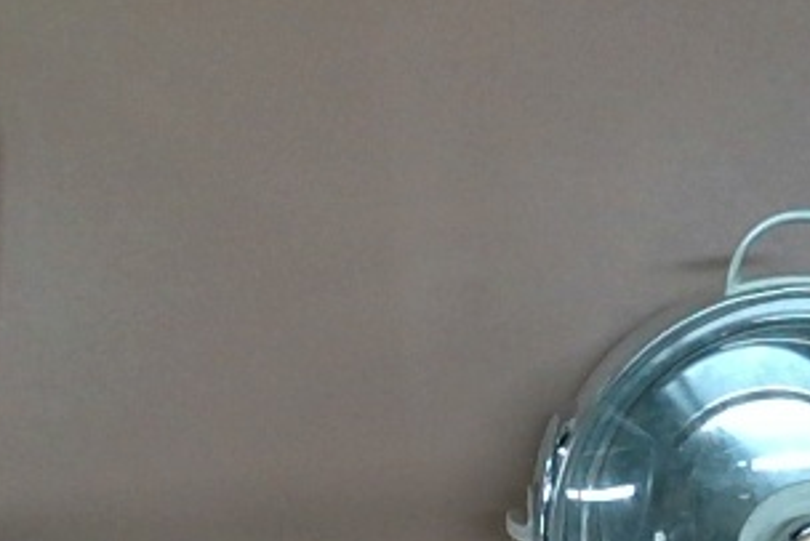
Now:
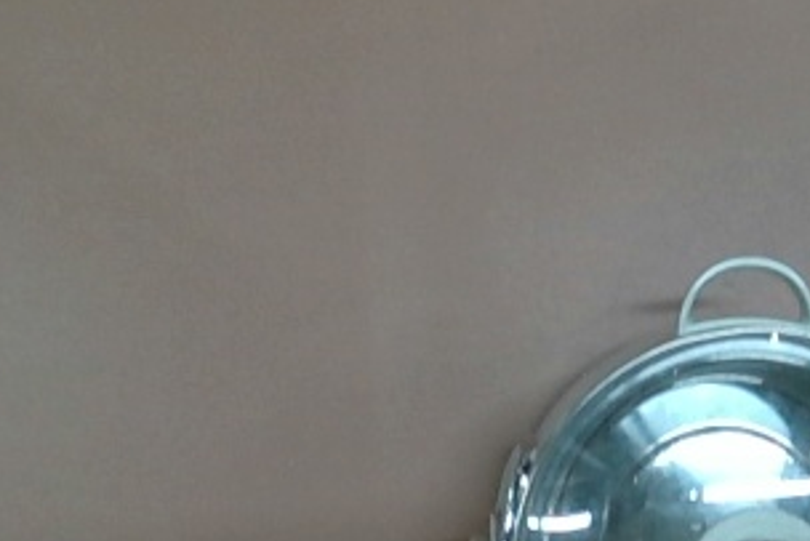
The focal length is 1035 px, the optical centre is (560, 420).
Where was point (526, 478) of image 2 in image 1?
[564, 448]
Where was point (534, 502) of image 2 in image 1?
[573, 473]
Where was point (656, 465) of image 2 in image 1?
[703, 432]
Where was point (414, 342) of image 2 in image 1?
[446, 305]
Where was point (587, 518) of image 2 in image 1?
[630, 490]
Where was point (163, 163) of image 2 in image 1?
[183, 121]
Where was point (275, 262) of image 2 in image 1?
[301, 223]
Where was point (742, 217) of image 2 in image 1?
[793, 167]
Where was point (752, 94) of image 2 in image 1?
[804, 34]
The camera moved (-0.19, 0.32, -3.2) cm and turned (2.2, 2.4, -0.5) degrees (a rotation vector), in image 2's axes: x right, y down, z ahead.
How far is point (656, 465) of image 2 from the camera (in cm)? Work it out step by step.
In image 1: (703, 432)
Lens distortion: small
Without the rotation = (703, 432) rotated by (-2.2, -2.4, 0.5) degrees = (659, 473)
Parallax in y = 473 − 465 = 8 px, too small to triangulate
Depth by eye ≈ 59.5 cm
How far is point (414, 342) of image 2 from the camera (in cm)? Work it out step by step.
In image 1: (446, 305)
Lens distortion: small
Without the rotation = (446, 305) rotated by (-2.2, -2.4, 0.5) degrees = (403, 343)
Parallax in x = 403 − 414 = -11 px
Pixels from centre = 403 − 560 = -157 px
Depth = (focal length × move right − pixels from centre × move ahead) / parallax = (1035 × (-0.19) − (-157) × (-3.2)) / (-11) = (-196.65 − 502.4) / (-11) = -699.05 / (-11) = 63.5 cm
